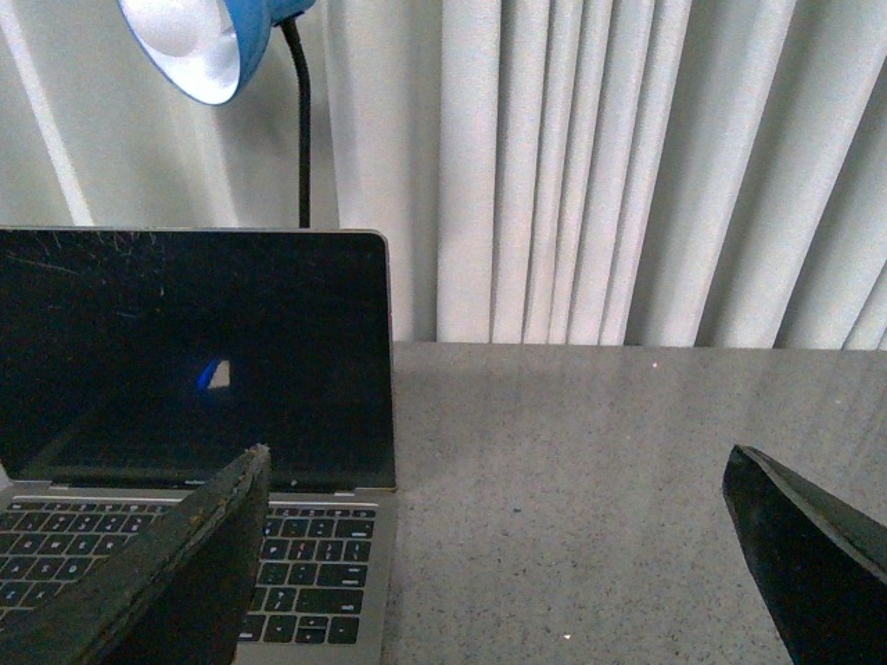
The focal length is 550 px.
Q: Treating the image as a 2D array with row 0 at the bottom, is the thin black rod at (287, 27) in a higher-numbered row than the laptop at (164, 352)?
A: yes
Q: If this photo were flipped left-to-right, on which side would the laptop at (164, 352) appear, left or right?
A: right
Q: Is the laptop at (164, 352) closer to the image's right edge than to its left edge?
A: no
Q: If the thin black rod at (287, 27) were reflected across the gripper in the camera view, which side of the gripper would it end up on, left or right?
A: right
